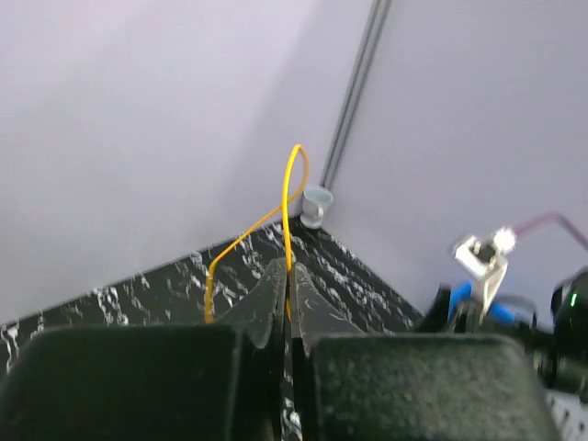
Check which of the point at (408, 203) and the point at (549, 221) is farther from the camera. The point at (408, 203) is the more distant one.
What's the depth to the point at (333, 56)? Depth: 79.5 centimeters.
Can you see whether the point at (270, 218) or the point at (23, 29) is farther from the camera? The point at (270, 218) is the farther one.
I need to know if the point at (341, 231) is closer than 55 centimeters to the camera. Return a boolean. false
